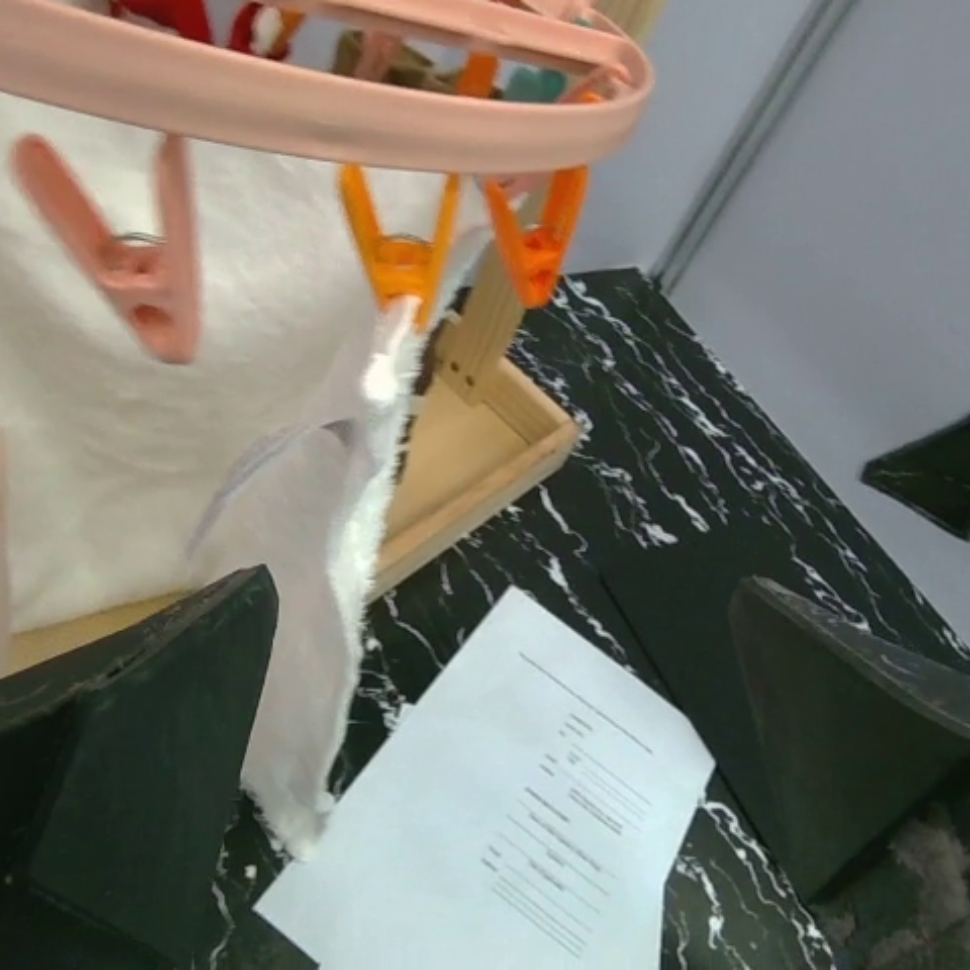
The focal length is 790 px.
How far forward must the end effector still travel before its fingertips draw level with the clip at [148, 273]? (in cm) approx. 7.4 cm
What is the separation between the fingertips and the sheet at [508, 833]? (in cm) approx. 42.5 cm
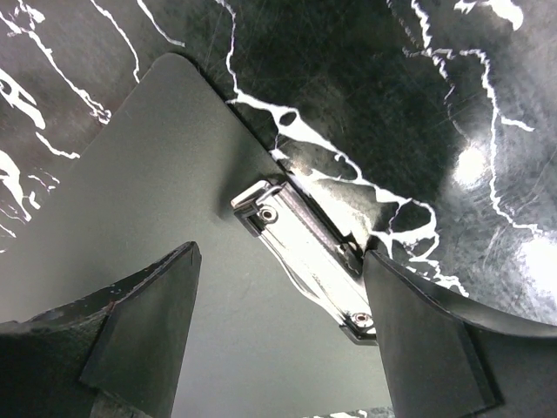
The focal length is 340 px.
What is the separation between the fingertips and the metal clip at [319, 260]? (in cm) approx. 1.9 cm
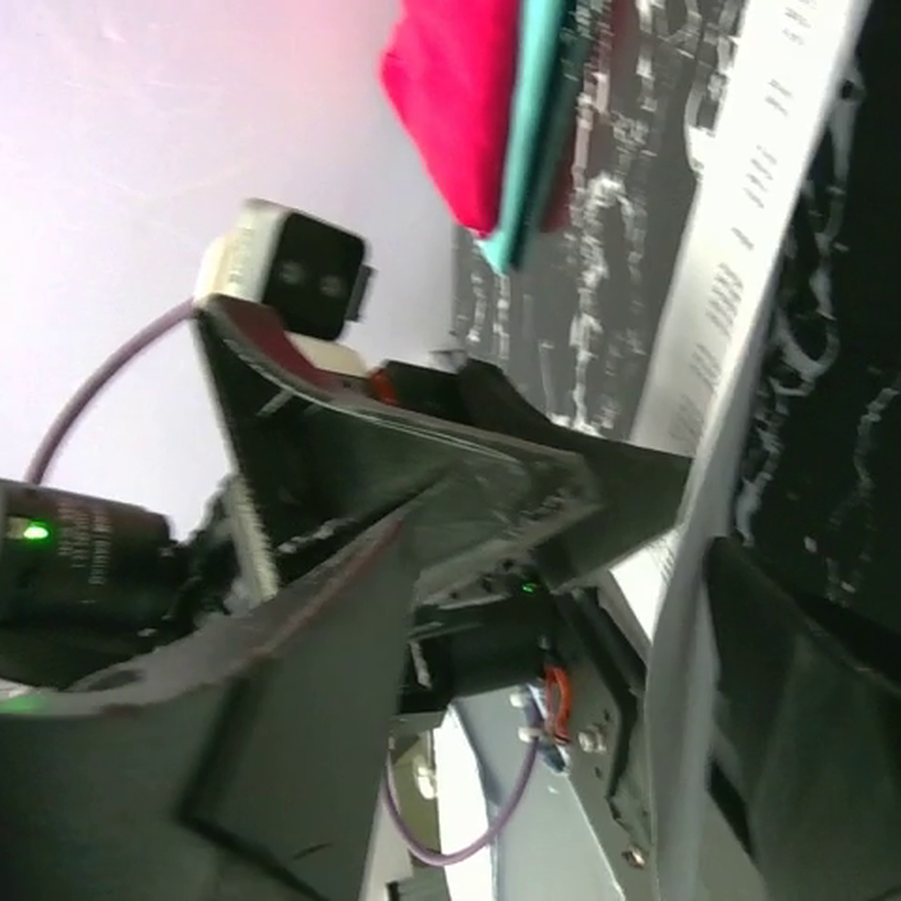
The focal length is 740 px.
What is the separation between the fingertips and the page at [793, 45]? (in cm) approx. 15.3 cm
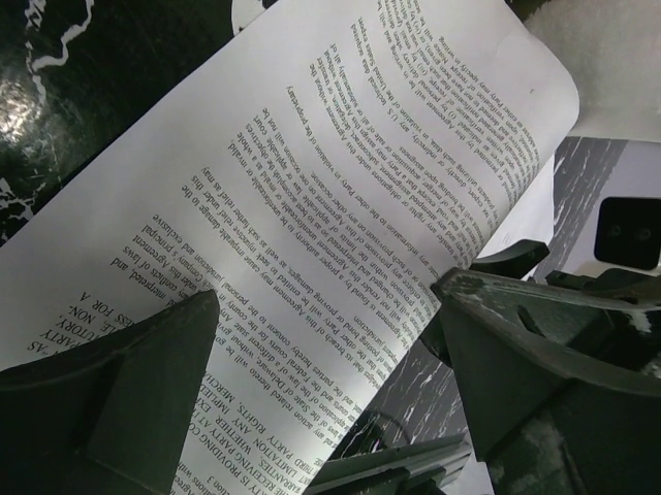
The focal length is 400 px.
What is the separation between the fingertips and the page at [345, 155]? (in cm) approx. 6.0 cm
